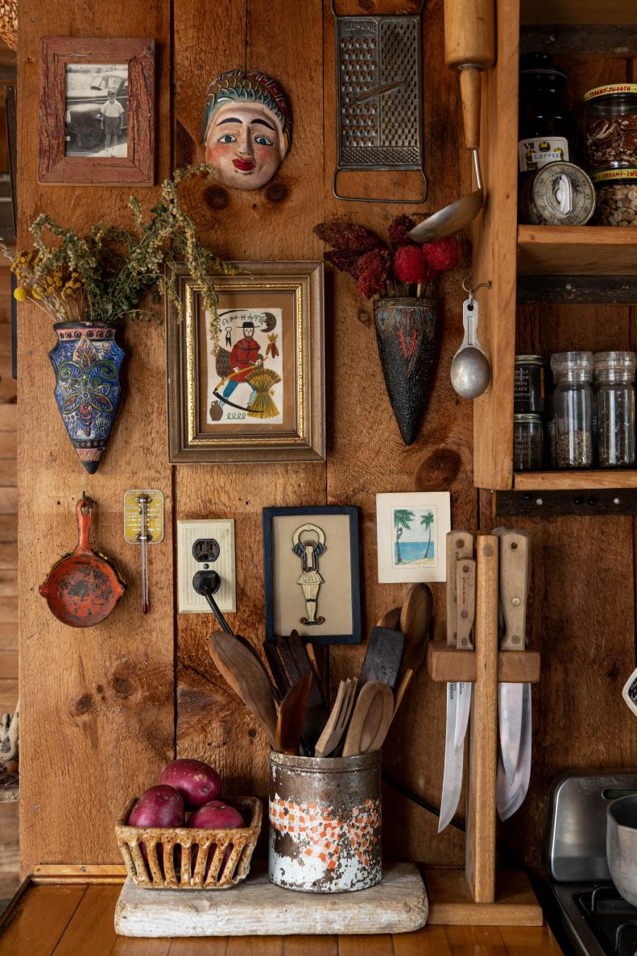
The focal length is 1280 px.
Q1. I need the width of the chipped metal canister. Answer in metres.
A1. ~0.13 m

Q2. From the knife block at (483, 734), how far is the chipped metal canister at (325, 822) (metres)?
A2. ~0.21 m

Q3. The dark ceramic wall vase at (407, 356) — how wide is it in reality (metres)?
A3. ~0.07 m

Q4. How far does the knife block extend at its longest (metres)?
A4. ~0.45 m

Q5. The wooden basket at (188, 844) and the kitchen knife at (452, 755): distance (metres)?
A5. ~0.33 m

